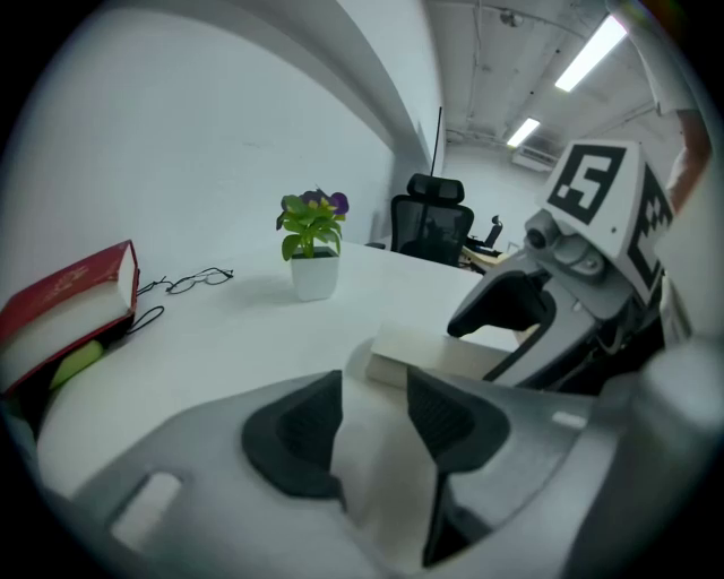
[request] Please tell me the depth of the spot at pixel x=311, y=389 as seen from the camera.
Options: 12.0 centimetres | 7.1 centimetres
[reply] 7.1 centimetres
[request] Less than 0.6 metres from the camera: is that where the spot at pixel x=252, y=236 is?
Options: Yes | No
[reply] Yes
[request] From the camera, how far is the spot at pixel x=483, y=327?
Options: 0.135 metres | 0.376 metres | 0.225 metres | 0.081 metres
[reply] 0.225 metres
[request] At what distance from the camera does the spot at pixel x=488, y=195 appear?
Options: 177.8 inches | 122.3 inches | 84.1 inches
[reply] 122.3 inches
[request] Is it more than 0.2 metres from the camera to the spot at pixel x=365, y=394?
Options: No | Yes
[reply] No
